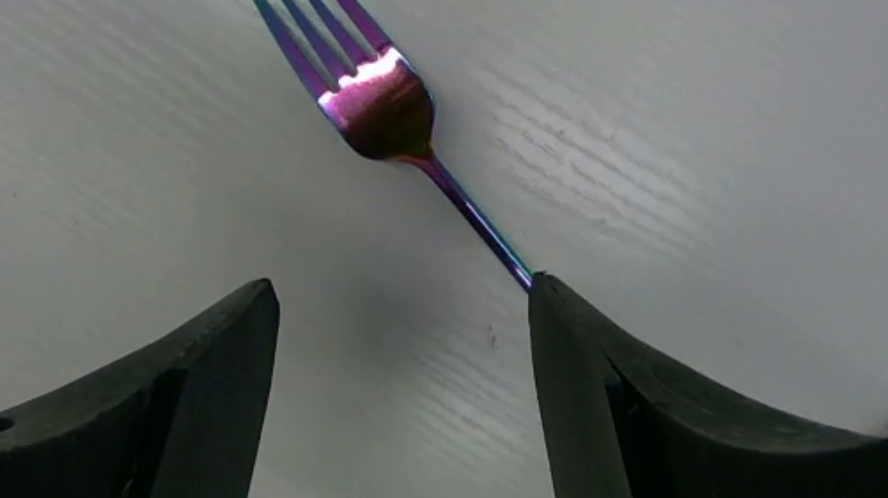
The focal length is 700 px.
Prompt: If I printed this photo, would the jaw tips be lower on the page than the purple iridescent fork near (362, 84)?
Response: Yes

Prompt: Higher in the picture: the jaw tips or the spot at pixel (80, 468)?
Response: The jaw tips

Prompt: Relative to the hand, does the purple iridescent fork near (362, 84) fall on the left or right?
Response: Left

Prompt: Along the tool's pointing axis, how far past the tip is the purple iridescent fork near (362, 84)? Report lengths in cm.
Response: 4.9 cm

